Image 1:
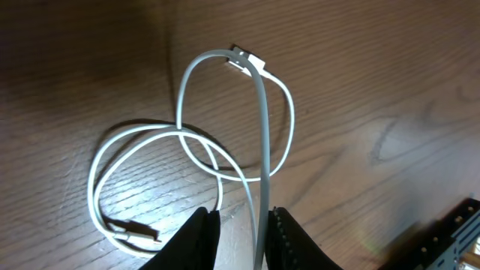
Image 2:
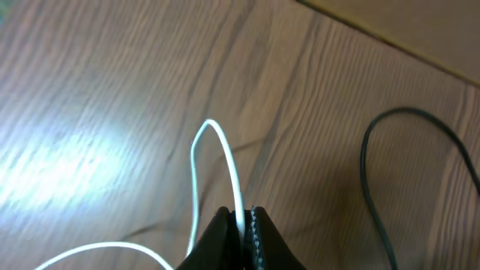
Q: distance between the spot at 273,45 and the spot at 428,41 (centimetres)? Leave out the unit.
17.6
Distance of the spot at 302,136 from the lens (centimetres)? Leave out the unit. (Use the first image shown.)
21.6
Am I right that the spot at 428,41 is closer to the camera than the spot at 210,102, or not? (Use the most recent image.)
no
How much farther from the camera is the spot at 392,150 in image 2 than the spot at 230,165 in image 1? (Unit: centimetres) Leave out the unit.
5.9
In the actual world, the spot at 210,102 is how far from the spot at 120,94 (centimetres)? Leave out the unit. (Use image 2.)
8.0
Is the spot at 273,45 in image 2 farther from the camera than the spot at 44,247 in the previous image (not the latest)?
yes
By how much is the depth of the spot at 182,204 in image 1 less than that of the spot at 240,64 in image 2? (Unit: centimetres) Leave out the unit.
5.9
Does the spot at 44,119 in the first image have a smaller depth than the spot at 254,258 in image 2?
no
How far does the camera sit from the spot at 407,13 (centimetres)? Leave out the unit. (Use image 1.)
24.7
